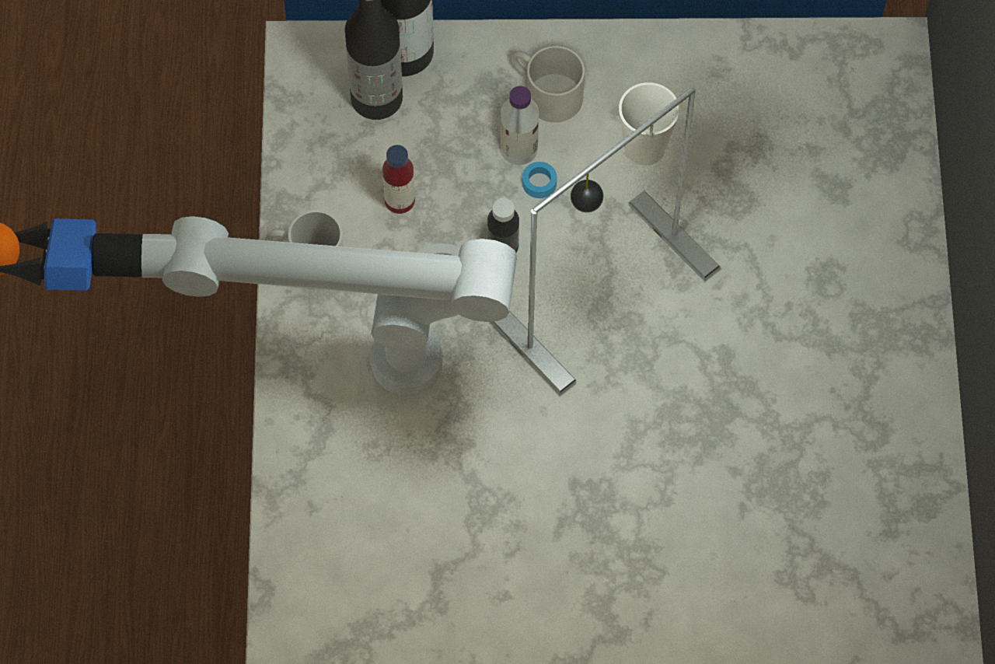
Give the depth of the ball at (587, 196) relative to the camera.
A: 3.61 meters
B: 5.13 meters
A

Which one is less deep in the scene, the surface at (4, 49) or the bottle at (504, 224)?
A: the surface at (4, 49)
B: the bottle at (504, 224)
B

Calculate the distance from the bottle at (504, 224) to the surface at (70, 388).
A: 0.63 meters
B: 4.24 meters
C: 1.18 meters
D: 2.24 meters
C

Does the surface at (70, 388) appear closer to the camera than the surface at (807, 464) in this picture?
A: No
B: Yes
A

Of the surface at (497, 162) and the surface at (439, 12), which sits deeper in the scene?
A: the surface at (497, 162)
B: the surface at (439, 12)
B

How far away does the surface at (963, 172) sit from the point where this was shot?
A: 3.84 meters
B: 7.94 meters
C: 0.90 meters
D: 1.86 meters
A

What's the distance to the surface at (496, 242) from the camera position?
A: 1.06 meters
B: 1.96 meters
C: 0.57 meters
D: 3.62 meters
D

